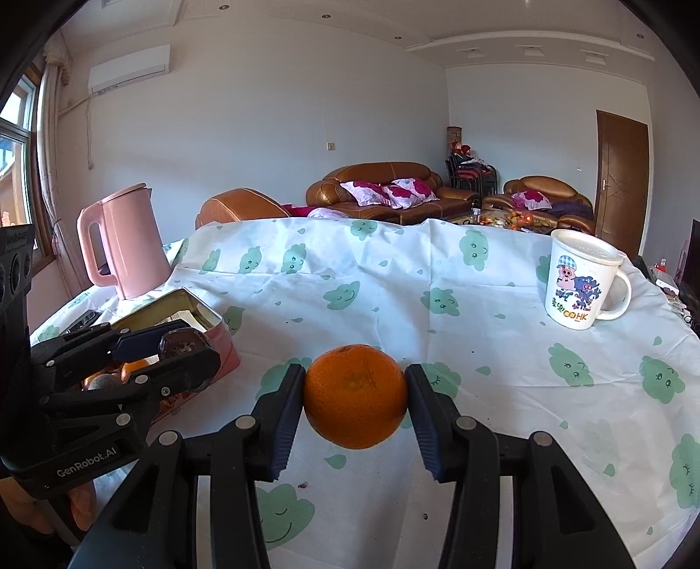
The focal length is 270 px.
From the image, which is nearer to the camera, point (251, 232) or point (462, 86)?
point (251, 232)

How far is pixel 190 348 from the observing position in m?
0.134

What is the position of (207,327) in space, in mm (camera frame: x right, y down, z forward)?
(-181, 32, 296)

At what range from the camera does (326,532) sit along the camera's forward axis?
108 mm

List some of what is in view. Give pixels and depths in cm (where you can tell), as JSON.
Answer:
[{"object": "white cartoon mug", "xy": [578, 285], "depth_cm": 21.3}, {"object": "white tablecloth", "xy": [394, 285], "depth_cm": 34.6}, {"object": "pink kettle", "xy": [125, 240]}]

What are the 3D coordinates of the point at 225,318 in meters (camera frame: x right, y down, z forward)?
(-0.161, 0.022, 0.310)

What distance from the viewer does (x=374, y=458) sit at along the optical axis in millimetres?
151

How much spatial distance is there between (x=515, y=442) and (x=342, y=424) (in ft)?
0.207

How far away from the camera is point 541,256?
0.323 m

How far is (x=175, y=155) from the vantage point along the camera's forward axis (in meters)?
1.734

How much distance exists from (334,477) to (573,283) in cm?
29.1

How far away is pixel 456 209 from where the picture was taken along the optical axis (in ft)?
9.494

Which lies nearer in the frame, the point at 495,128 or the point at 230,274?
the point at 230,274

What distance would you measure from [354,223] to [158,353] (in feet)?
1.174

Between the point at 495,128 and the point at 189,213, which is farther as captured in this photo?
the point at 495,128

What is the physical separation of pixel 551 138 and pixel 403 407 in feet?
14.684

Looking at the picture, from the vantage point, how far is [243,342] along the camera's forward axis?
270 millimetres

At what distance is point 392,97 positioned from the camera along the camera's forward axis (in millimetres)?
2905
